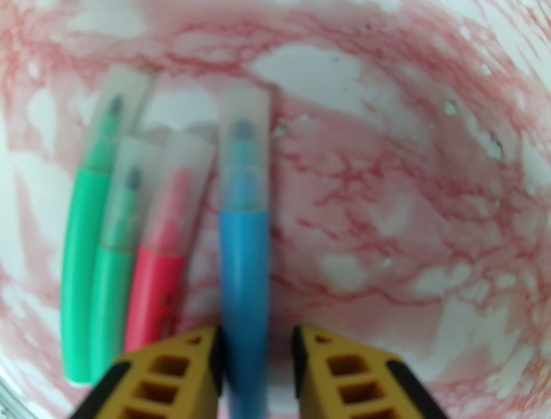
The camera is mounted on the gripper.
Which side of centre, right or left, is the only one the red pen at (156, 282) is present in?
Left
In pixel coordinates, is x of the blue pen at (244, 276) minus x of the red pen at (156, 282) negative or positive?
Positive
